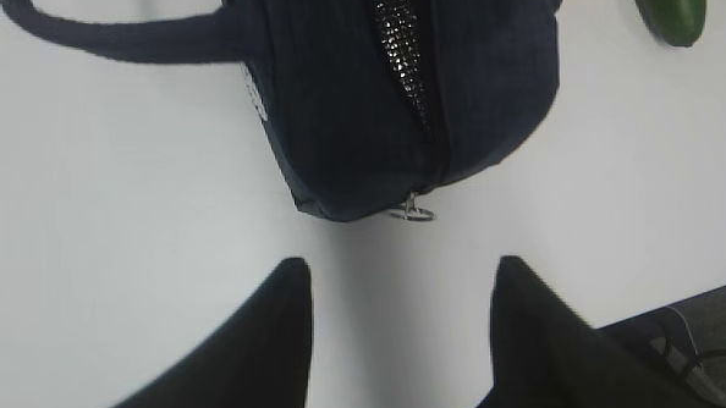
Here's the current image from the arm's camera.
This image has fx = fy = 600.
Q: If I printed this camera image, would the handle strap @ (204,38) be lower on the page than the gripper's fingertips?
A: No.
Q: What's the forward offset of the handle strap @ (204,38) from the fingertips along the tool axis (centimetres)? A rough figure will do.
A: Roughly 11 centimetres.
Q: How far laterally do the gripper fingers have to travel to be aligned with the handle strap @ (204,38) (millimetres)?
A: 70 millimetres to the left.
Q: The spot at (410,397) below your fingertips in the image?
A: Yes.
